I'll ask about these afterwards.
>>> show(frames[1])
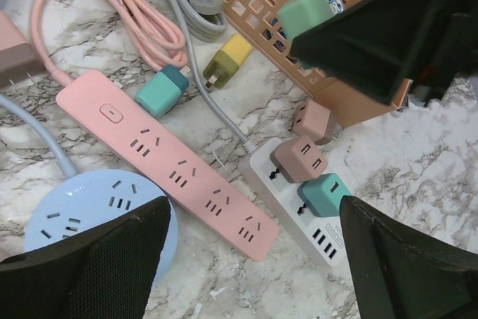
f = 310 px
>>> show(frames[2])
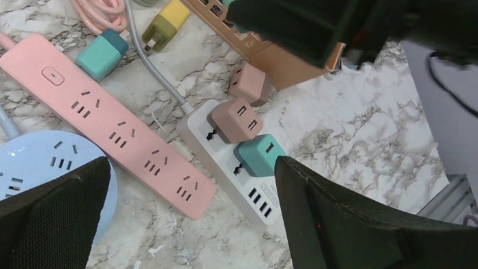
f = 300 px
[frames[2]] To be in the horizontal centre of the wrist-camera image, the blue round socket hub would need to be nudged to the right.
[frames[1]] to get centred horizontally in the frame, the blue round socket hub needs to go right.
